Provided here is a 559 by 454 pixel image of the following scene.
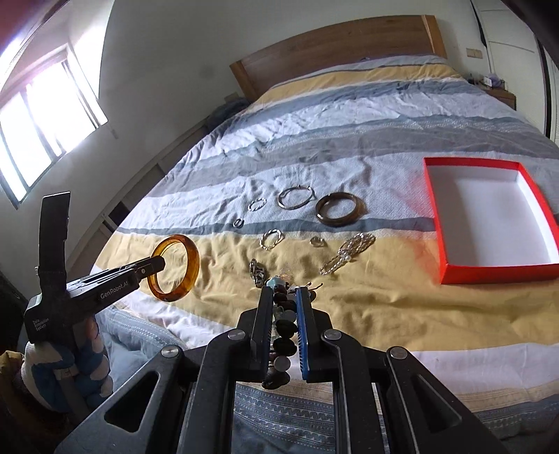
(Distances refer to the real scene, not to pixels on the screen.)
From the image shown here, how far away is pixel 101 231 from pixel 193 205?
45.21 inches

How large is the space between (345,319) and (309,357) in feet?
0.519

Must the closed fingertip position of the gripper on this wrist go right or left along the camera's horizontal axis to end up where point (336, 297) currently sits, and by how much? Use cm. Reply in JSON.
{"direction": "right", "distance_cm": 5.8}

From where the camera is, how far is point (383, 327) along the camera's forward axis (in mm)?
192

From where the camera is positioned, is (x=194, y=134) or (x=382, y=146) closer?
(x=382, y=146)

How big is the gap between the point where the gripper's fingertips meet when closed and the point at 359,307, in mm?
126

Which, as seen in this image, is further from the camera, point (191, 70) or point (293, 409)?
point (191, 70)

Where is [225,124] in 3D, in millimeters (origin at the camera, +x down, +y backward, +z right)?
(-767, -1277, -403)

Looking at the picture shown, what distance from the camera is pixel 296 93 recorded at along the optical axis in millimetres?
1196

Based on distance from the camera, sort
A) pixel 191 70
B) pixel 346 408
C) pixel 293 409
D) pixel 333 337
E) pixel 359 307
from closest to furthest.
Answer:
pixel 346 408 → pixel 333 337 → pixel 293 409 → pixel 359 307 → pixel 191 70

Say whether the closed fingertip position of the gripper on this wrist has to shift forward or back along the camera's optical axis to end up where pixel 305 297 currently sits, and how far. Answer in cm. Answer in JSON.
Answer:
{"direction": "back", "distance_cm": 2.1}

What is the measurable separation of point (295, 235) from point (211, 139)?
3.527ft

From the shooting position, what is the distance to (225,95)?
179.5cm

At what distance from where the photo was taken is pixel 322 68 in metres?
1.326

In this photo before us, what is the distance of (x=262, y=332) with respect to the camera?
0.081 meters

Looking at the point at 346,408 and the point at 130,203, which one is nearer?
the point at 346,408

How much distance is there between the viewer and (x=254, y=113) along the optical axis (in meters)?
1.274

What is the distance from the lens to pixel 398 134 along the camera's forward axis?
424 mm

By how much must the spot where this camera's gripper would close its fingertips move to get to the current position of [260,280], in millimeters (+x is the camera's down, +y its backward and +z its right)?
(23, -166, -35)

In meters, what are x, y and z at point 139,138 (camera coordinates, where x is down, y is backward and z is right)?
(-0.787, -1.273, -1.144)

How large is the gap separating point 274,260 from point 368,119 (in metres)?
0.534

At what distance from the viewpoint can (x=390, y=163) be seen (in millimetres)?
360

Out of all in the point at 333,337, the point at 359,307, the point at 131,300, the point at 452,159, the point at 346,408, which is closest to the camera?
the point at 346,408

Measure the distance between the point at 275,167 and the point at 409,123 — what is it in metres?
0.390

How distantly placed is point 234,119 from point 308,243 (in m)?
1.388

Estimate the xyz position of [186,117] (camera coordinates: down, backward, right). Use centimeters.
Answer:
(-113.5, -164.9, -92.7)

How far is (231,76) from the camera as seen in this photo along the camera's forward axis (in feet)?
5.292
